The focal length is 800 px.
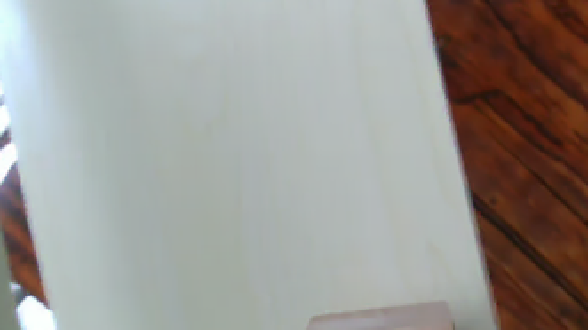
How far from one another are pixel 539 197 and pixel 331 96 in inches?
11.55

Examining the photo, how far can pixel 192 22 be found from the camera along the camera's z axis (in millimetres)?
316

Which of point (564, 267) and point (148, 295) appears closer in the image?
point (148, 295)

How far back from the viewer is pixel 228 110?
314mm

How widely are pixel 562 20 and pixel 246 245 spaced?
1.122 ft

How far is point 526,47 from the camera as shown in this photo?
553mm

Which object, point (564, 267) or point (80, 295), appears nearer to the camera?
point (80, 295)

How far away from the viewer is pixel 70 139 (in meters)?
0.322

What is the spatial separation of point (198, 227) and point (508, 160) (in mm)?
305

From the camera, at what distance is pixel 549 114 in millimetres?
550

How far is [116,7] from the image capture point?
321mm

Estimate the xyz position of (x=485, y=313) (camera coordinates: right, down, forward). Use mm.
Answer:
(73, 57, 300)

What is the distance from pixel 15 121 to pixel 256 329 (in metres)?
0.122

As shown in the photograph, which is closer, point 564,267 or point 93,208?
point 93,208

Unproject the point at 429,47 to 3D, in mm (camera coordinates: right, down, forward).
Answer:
(51, -45, 304)

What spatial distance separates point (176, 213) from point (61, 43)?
0.079 metres

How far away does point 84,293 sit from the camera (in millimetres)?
320

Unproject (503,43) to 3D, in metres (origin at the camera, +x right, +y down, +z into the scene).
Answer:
(0.147, -0.086, 0.555)

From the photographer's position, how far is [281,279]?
1.017 ft

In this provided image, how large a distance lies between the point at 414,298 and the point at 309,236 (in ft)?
0.153

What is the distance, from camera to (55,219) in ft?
1.057
